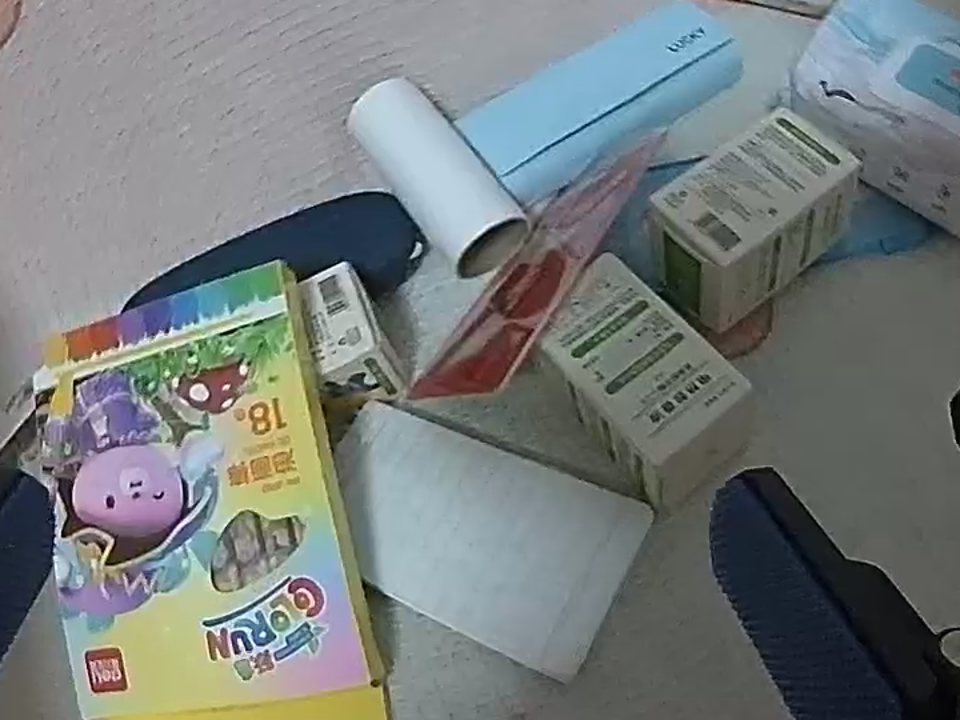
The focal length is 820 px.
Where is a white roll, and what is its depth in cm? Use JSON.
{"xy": [439, 178], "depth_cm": 35.7}
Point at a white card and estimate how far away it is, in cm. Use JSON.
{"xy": [499, 551], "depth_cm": 27.9}
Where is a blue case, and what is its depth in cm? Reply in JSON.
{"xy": [606, 104], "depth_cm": 37.0}
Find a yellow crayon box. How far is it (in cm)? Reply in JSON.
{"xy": [212, 518], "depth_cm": 27.9}
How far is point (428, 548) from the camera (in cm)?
28.6
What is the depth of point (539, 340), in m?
0.293
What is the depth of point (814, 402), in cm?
28.5
